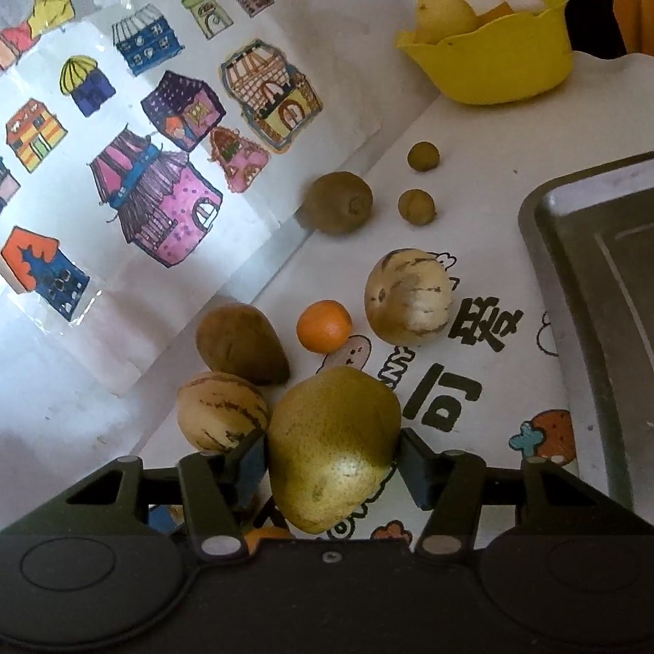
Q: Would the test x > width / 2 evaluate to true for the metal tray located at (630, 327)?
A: yes
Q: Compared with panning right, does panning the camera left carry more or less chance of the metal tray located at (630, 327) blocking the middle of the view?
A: less
